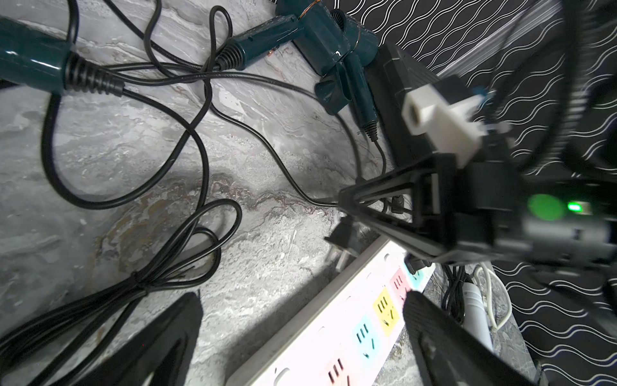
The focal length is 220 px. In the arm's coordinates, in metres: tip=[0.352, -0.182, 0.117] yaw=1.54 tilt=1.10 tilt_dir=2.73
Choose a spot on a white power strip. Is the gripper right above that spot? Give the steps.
White power strip: at (333, 344)
Going straight down, the gripper lands at: (225, 307)
Offset right in the image: about 0.085 m
Offset up in the image: about -0.026 m
Image right, in the arm's axes = (cos(yaw), sin(yaw)) = (cos(1.54), sin(1.54)) = (0.031, 1.000)
Image up, in the arm's axes = (-sin(yaw), cos(yaw)) = (-1.000, 0.031)
Move = offset right * image right + offset up * image up = 0.085 * (0.031, 1.000) + (-0.026) * (-1.000, 0.031) = (0.029, 0.084) m
Goal = tip + move = (0.352, -0.182) + (0.029, 0.084) = (0.381, -0.098) m
Distance to move = sqrt(0.029^2 + 0.084^2) = 0.089 m
Lined up (within 0.02 m)? 0.089 >= 0.02, so no
